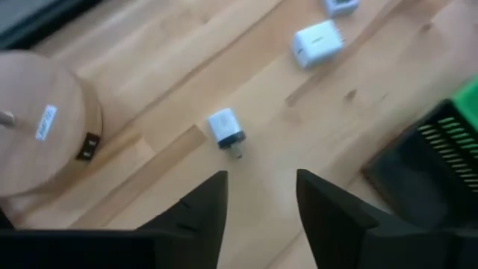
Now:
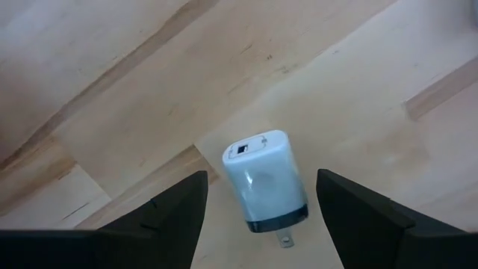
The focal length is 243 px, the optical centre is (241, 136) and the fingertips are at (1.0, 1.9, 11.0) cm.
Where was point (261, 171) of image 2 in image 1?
[222, 118]
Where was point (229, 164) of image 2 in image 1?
[209, 118]
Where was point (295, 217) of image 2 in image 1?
[238, 137]
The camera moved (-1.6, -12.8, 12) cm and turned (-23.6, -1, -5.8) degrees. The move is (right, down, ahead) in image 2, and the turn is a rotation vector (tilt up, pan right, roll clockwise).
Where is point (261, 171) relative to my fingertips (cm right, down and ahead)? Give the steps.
Same point in image 1: (222, 118)
Lens distortion: small
Without the rotation = (222, 118) rotated by (23.6, 1, 5.8) degrees = (232, 6)
Parallax in y = 6 - 171 = -165 px
Pixels from centre = 6 - 136 = -130 px
Depth = (focal length * move down - pixels from centre * move ahead) / parallax = (243 * (-12.8) - (-130) * 12) / (-165) = (-3110.4 - (-1560)) / (-165) = -1550.4 / (-165) = 9.4 cm
Right of the camera = (x - centre x) * depth / focal length = (261 - 241) * 9.4 / 243 = 0.8 cm
Down from the camera = (y - centre y) * depth / focal length = (171 - 136) * 9.4 / 243 = 1.4 cm
From the fingertips = (right, down, depth) - fingertips = (0.8, 1.4, 9.4) - (1.0, 1.9, 11.0) = (-0.2, -0.5, -1.6) cm
Would closing now pinch that exact spot? maybe
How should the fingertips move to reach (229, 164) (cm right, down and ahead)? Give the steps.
Same point in image 1: (209, 118)
Lens distortion: small
Without the rotation = (209, 118) rotated by (23.6, 1, 5.8) degrees = (217, 4)
Parallax in y = 4 - 164 = -160 px
Pixels from centre = 4 - 136 = -132 px
Depth = (focal length * move down - pixels from centre * move ahead) / parallax = (243 * (-12.8) - (-132) * 12) / (-160) = (-3110.4 - (-1584)) / (-160) = -1526.4 / (-160) = 9.5 cm
Right of the camera = (x - centre x) * depth / focal length = (229 - 241) * 9.5 / 243 = -0.5 cm
Down from the camera = (y - centre y) * depth / focal length = (164 - 136) * 9.5 / 243 = 1.1 cm
From the fingertips = (right, down, depth) - fingertips = (-0.5, 1.1, 9.5) - (1.0, 1.9, 11.0) = (-1.5, -0.8, -1.5) cm
Would closing now pinch that exact spot? maybe
